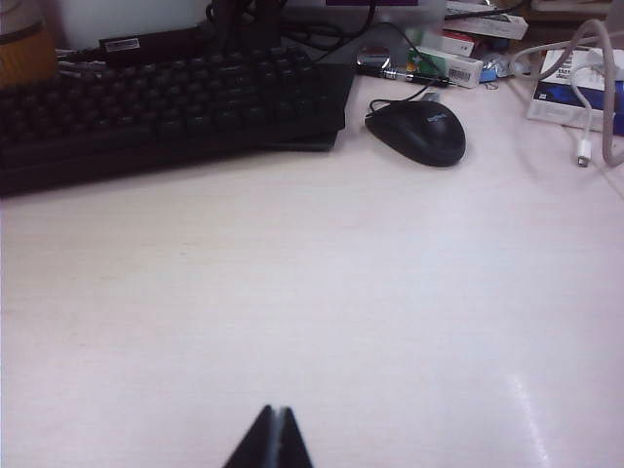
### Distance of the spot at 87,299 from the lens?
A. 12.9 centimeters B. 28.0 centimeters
B. 28.0 centimeters

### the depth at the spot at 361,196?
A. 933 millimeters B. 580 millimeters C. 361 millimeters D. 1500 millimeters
C. 361 millimeters

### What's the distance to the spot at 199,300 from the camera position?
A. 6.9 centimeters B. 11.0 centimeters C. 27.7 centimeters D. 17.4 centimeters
C. 27.7 centimeters

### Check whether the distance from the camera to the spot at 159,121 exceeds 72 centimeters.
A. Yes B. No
B. No

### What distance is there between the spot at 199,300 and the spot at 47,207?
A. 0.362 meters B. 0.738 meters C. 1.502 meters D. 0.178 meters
D. 0.178 meters

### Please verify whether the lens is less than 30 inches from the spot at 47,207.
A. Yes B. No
A. Yes

